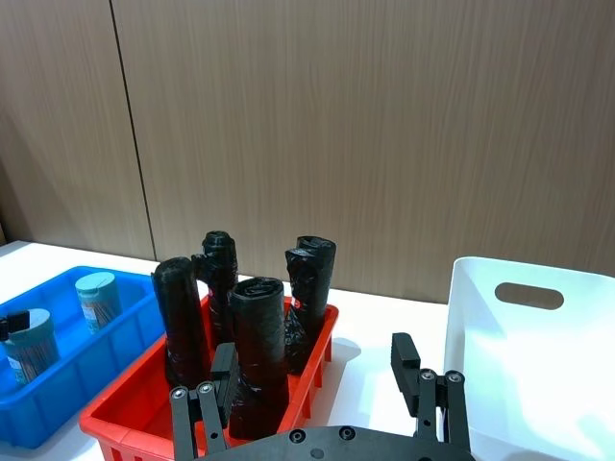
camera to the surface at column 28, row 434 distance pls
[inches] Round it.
14 inches, roughly.

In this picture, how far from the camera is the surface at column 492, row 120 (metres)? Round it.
It's 0.50 metres away.

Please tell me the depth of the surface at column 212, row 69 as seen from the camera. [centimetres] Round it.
That's 59 centimetres.

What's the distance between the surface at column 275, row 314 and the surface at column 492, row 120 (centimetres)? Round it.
Around 39 centimetres.

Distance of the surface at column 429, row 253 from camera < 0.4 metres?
no

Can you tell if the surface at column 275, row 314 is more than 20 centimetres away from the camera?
yes

